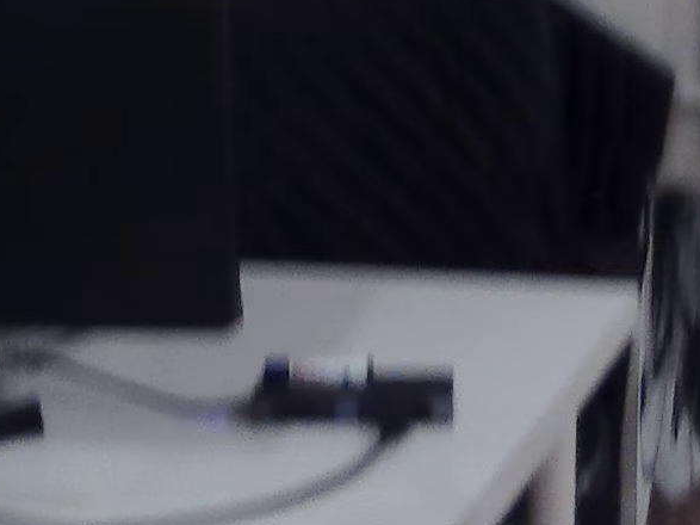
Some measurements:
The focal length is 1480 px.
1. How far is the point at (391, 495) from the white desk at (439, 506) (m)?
About 0.021 m, straight-line.
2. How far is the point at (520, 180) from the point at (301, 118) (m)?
About 0.179 m, straight-line.
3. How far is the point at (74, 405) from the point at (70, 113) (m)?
About 0.171 m, straight-line.
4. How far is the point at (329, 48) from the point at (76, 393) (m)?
About 0.534 m, straight-line.
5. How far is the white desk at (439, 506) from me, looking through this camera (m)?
Close to 0.565 m.
